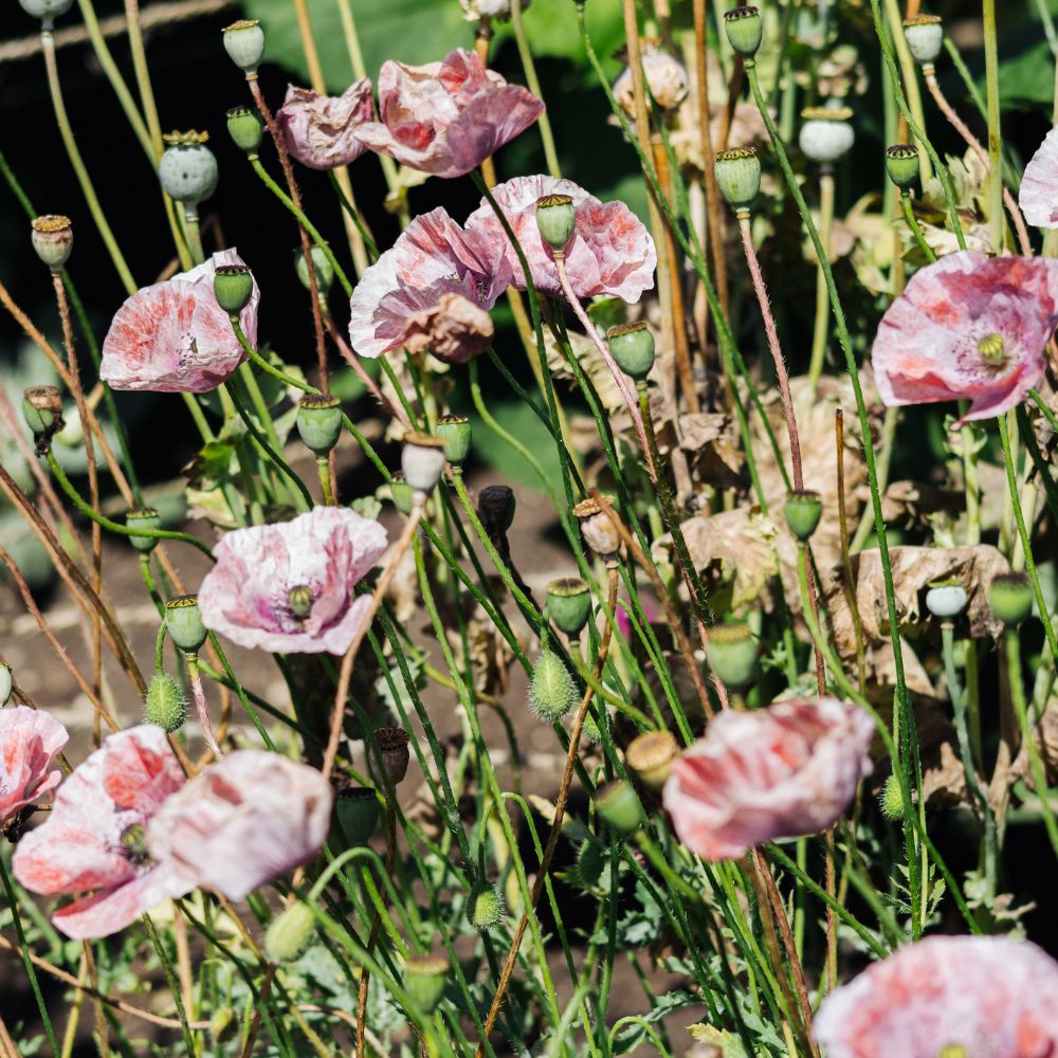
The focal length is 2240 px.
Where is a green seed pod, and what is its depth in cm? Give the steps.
Location: (551, 689)
Endpoints: (550, 651), (551, 723)
Size in pixels = √((551 - 550)² + (723 - 651)²) = 72 px
Physical size ≈ 2.3 cm
Depth = focal length × physical size / size in pixels = 2240 × 2.3 / 72 = 71.6 cm
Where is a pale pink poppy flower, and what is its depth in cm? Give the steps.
Location: (768, 774)
Endpoints: (673, 821), (872, 726)
Size in pixels = √((872 - 673)² + (821 - 726)²) = 221 px
Physical size ≈ 5.7 cm
Depth = focal length × physical size / size in pixels = 2240 × 5.7 / 221 = 57.8 cm
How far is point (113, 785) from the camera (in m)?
0.652
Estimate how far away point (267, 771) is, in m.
0.586
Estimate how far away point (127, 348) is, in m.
0.778
